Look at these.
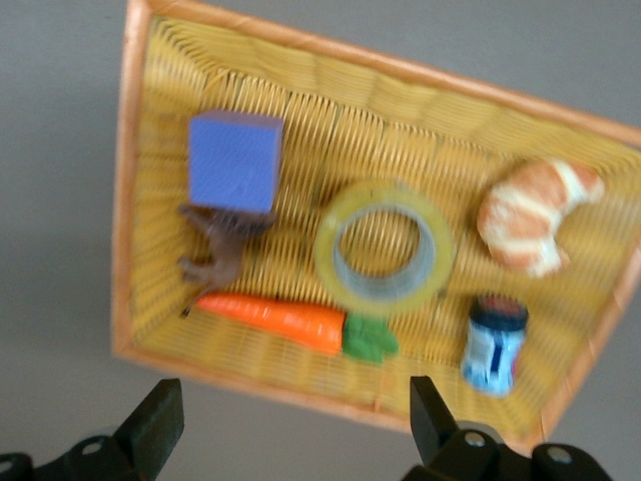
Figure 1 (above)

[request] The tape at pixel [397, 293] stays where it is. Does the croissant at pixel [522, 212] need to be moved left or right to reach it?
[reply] Left
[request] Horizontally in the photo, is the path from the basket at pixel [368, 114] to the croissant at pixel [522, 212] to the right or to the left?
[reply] Right
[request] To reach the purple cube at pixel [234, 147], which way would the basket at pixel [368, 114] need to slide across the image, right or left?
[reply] Left
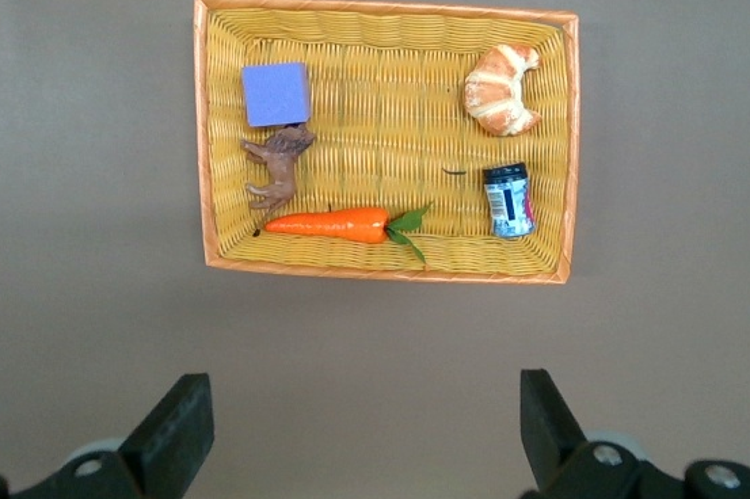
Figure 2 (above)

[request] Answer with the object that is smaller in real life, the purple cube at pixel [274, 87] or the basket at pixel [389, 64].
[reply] The purple cube
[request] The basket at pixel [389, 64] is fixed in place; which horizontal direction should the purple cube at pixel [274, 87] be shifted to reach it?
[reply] Right
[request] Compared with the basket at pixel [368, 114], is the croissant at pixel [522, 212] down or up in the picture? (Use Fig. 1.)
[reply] Down
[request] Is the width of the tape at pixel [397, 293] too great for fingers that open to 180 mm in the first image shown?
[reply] No
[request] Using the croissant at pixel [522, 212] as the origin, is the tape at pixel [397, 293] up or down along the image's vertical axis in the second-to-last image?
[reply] Down
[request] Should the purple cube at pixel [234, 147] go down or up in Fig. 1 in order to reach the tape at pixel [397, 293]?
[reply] Down
